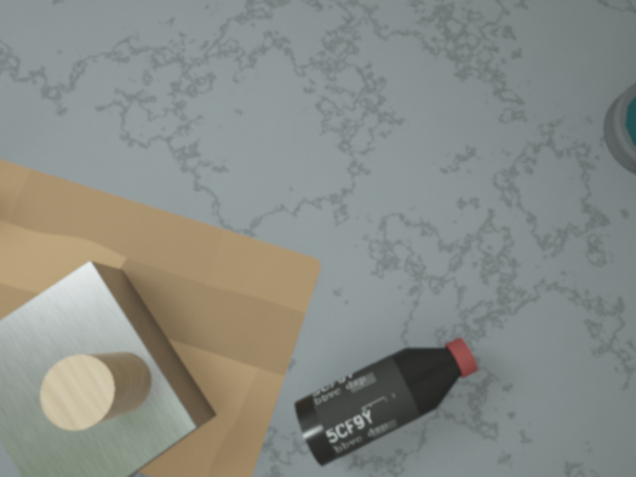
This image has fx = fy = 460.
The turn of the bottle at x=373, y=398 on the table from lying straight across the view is 25°.
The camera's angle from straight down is 12°.
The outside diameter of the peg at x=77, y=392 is 4.6 cm.
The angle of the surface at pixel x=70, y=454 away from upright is 90°.
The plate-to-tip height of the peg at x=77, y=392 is 5.4 cm.
